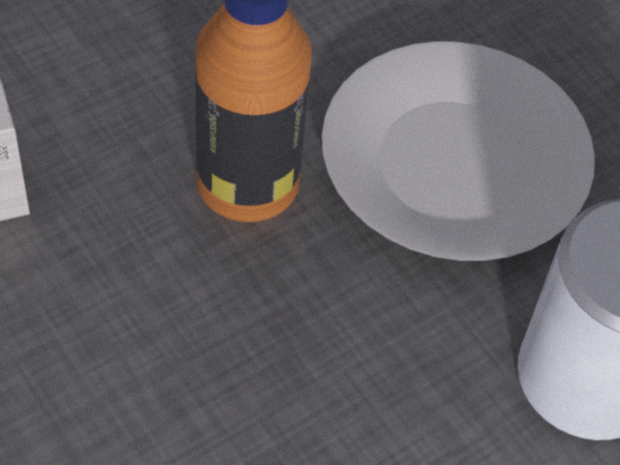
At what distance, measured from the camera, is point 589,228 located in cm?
65.2

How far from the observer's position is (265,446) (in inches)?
27.68

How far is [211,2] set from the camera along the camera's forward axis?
86.1 cm

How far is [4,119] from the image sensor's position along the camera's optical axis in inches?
27.96

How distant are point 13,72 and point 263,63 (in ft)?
0.676

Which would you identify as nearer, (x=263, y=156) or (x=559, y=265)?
(x=559, y=265)

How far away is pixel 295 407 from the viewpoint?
71.6 cm

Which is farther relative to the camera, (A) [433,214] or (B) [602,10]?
(B) [602,10]

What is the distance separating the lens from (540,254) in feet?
2.544

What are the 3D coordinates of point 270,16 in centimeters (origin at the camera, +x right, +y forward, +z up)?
(-1.8, 66.3, 9.9)

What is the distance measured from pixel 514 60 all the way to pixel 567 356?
8.80 inches

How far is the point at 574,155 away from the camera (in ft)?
2.608

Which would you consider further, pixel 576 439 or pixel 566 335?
pixel 576 439

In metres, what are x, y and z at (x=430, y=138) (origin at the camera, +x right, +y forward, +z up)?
(0.067, 0.809, 0.053)

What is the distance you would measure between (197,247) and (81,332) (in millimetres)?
77

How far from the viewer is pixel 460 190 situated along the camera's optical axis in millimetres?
791

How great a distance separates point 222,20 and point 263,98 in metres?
0.041
